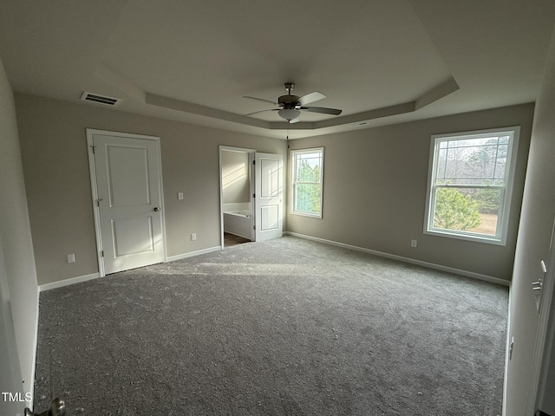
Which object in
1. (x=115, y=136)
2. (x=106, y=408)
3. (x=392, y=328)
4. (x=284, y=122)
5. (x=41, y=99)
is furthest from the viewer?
(x=284, y=122)

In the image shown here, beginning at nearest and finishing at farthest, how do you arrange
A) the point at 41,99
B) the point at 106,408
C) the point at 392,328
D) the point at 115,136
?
the point at 106,408 → the point at 392,328 → the point at 41,99 → the point at 115,136

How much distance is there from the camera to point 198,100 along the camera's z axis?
356 centimetres

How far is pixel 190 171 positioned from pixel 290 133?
7.44 ft

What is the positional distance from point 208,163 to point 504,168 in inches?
178

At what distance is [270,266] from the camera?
161 inches

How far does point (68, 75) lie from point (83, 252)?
2.25 metres

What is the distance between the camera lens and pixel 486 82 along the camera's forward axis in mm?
2498

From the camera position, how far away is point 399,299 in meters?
3.02

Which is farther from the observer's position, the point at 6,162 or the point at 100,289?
the point at 100,289

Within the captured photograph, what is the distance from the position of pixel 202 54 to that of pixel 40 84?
1.81m

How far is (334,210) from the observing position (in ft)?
17.6

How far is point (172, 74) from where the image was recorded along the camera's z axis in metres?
2.70

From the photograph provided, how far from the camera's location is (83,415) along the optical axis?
1.55 meters

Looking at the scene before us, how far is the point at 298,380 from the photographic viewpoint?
1.83 meters

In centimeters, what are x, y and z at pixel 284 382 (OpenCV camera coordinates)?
(5, 125, 180)

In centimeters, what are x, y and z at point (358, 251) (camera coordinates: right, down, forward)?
(159, 86, 495)

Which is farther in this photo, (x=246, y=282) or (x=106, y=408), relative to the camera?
(x=246, y=282)

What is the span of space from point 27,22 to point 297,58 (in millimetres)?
1944

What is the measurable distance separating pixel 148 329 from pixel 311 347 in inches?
60.4

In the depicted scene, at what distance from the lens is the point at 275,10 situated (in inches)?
67.2

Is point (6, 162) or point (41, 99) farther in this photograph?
point (41, 99)

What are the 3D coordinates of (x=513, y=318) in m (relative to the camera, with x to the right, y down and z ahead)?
(1.88, 0.88, 2.01)
